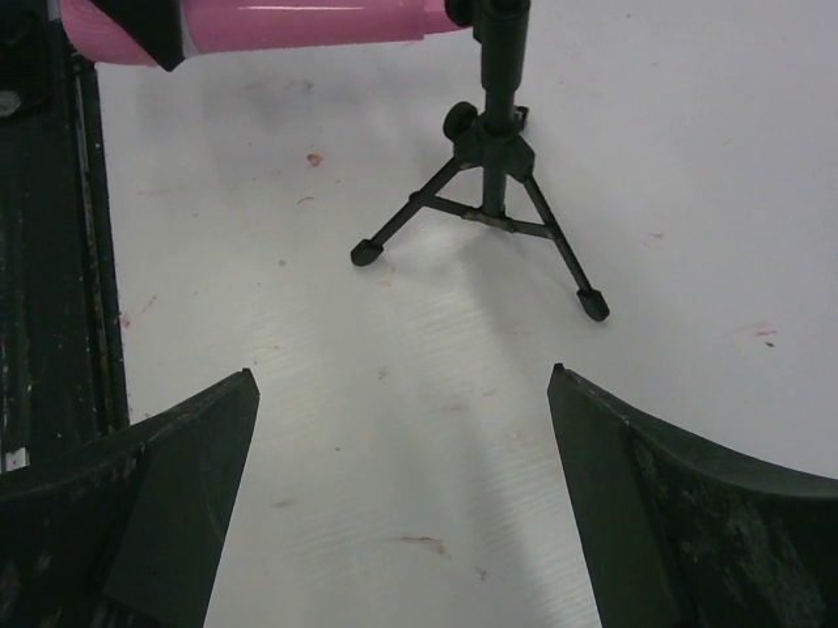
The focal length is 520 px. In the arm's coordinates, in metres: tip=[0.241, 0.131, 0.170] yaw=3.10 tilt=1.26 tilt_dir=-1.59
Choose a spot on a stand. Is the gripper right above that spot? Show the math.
Stand: pixel (487, 140)
Going straight down, the gripper lands at: (430, 456)
Error right in the image ≈ 0.035 m
Error up in the image ≈ 0.141 m
Image right, in the arm's axes = (cos(yaw), sin(yaw)) = (cos(3.10), sin(3.10)) = (-0.999, 0.042)
Image up, in the arm's axes = (-sin(yaw), cos(yaw)) = (-0.042, -0.999)
Move = error right × image right + error up × image up = 0.035 × (-0.999, 0.042) + 0.141 × (-0.042, -0.999) = (-0.041, -0.139) m
Target = tip + move = (0.241, 0.131) + (-0.041, -0.139) = (0.200, -0.008) m
Length of the move = √((-0.041)² + (-0.139)²) = 0.145 m
Lined up (within 0.02 m)? 0.145 ≥ 0.02, so no
